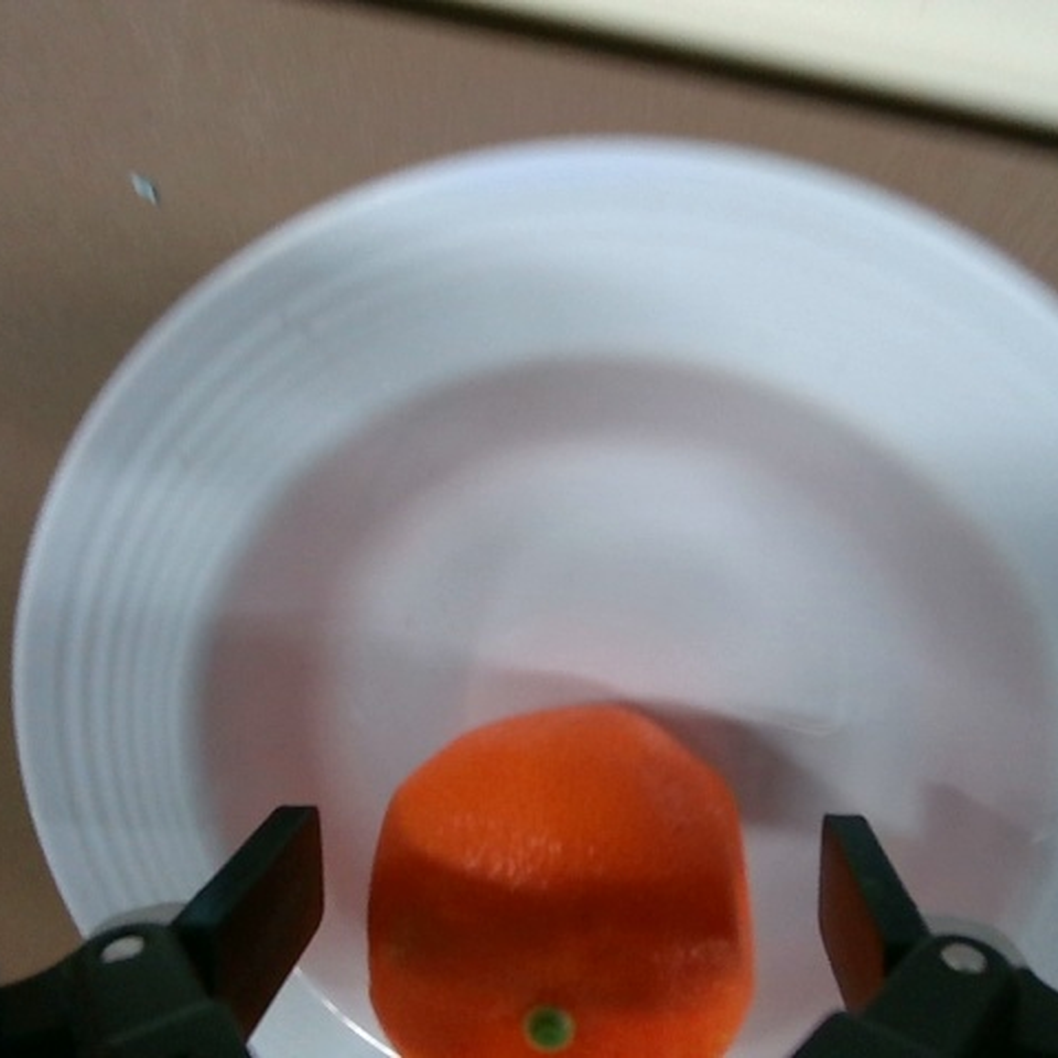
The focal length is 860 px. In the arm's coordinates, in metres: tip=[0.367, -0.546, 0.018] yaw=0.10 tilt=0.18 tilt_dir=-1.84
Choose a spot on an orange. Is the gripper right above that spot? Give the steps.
Orange: at (558, 884)
Where the gripper would land: (572, 861)
Gap right in the image ≈ 0.002 m
Gap up in the image ≈ 0.016 m, ignoring height (the point only appears below the landing spot because of the viewpoint)
Image right, in the arm's axes = (cos(yaw), sin(yaw)) = (cos(0.10), sin(0.10)) = (0.995, 0.100)
Image up, in the arm's axes = (-sin(yaw), cos(yaw)) = (-0.100, 0.995)
Move = gap right × image right + gap up × image up = 0.002 × (0.995, 0.100) + 0.016 × (-0.100, 0.995) = (0.000, 0.016) m
New position = tip + move = (0.367, -0.546) + (0.000, 0.016) = (0.367, -0.530) m
Length of the move = √(0.000² + 0.016²) = 0.016 m
Lined up (within 0.02 m)? 0.016 < 0.02, so yes
